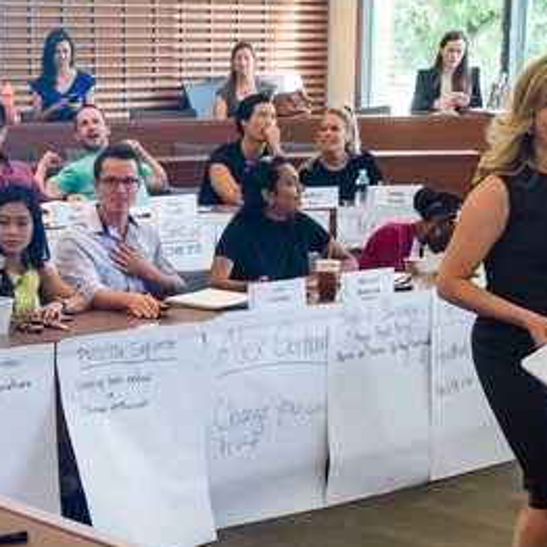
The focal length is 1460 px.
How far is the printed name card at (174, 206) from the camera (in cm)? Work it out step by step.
Edges: (150, 206), (197, 204)
Actual size: about 21.2 cm
Apparent size = sqrt((197 - 150)^2 + (206 - 204)^2) = 47 px
Distance = focal length * actual size / apparent size = 1460 * 21.2 / 47 = 658.6 cm
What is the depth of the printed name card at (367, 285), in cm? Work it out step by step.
Edges: (339, 287), (395, 281)
Actual size: about 19.1 cm
Apparent size = sqrt((395 - 339)^2 + (287 - 281)^2) = 56 px
Distance = focal length * actual size / apparent size = 1460 * 19.1 / 56 = 498.0 cm
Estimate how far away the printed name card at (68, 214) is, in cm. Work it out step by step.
Edges: (42, 207), (95, 207)
Actual size: about 22.6 cm
Apparent size = 95 - 42 = 53 px
Distance = focal length * actual size / apparent size = 1460 * 22.6 / 53 = 622.6 cm
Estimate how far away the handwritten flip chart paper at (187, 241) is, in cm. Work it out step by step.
Edges: (151, 220), (230, 220)
Actual size: about 35.0 cm
Apparent size = 230 - 151 = 79 px
Distance = focal length * actual size / apparent size = 1460 * 35.0 / 79 = 646.8 cm
